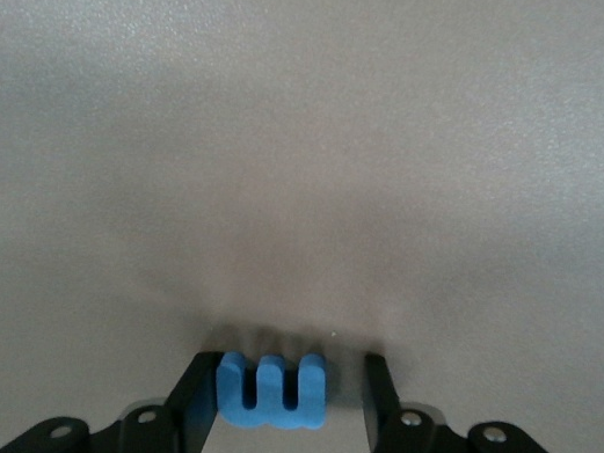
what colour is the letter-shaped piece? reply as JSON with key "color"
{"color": "blue"}
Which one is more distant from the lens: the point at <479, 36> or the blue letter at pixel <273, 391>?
The blue letter at pixel <273, 391>
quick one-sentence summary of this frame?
A blue piece shaped like a W or rounded E sits between two black gripper fingers, over a plain greyish surface.
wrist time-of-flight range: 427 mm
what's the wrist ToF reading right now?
427 mm
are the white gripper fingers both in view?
Both fingers are in view, but they're black, not white.
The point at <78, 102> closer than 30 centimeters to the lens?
Yes
